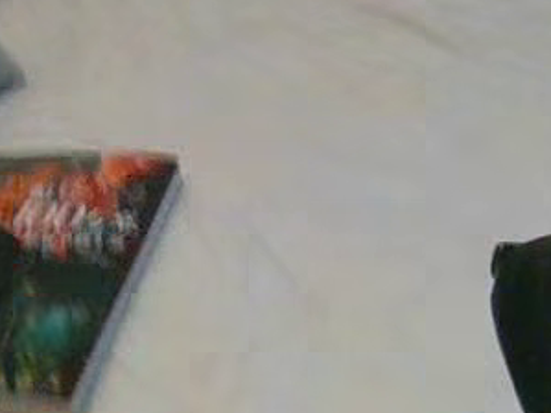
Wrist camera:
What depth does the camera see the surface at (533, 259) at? I'd say 9.5 cm.
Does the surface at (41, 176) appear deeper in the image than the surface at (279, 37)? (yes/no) no
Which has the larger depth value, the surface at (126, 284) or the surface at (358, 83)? The surface at (358, 83) lies farther out.
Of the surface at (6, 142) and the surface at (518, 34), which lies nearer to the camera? Looks like the surface at (6, 142).
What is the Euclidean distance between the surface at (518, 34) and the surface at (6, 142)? Around 42.1 cm, point to point.
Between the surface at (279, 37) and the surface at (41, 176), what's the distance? Approximately 27.2 cm.
